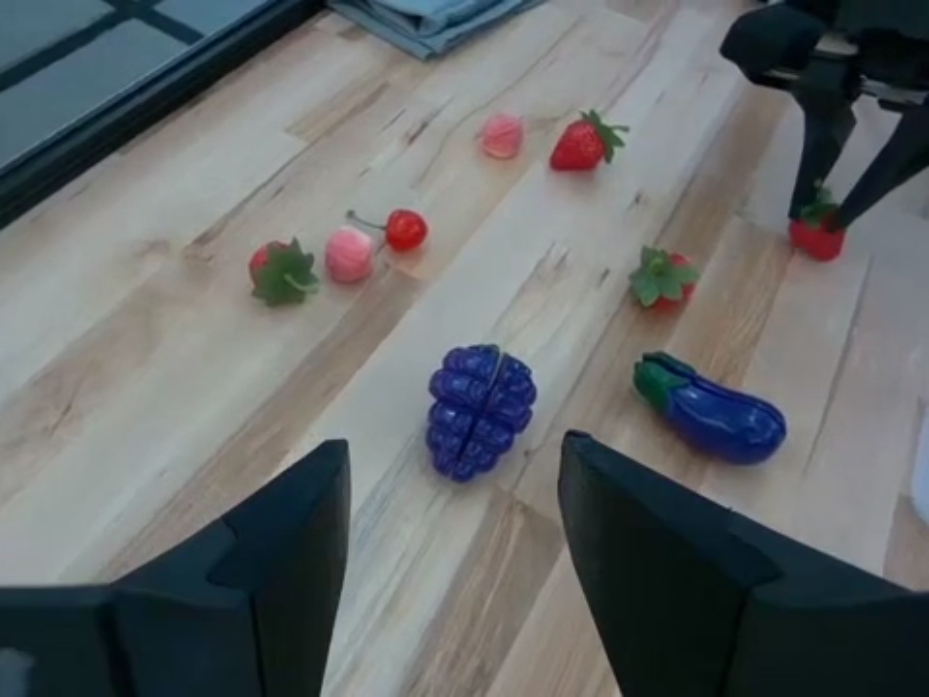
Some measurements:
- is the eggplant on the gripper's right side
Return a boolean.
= True
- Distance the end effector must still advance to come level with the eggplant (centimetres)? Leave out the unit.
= 17.9
